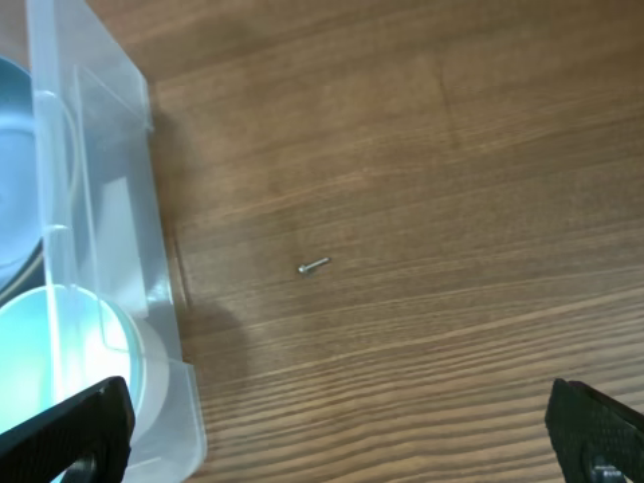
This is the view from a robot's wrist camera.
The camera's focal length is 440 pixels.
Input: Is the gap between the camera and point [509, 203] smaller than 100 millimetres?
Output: no
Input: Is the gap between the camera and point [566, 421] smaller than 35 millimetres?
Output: no
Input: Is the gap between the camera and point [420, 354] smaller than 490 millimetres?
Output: yes
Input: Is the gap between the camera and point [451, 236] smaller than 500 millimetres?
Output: yes
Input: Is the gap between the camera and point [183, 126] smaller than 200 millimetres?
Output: no
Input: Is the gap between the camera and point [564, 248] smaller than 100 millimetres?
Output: no
